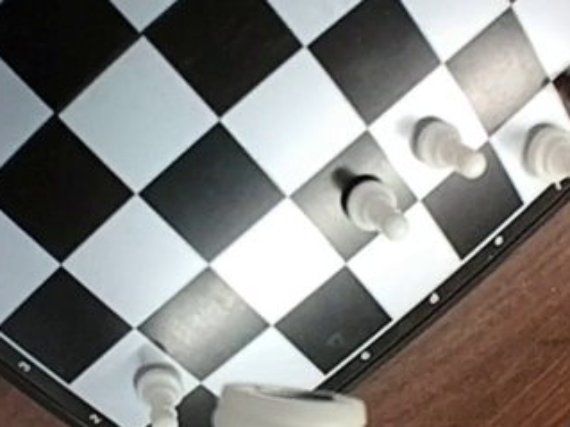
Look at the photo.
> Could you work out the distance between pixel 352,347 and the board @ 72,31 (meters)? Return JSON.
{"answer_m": 0.14}
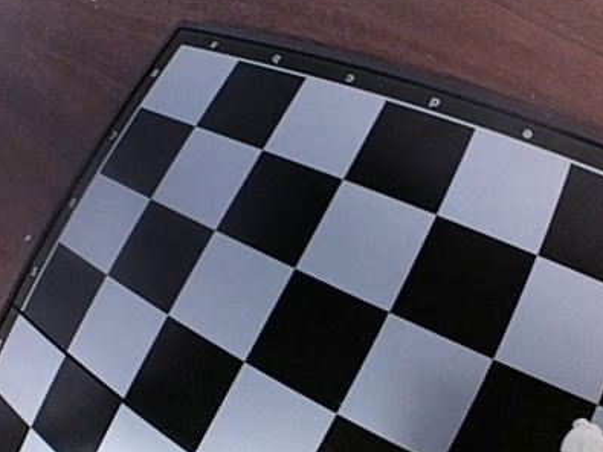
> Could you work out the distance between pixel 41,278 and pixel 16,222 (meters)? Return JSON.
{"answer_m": 0.06}
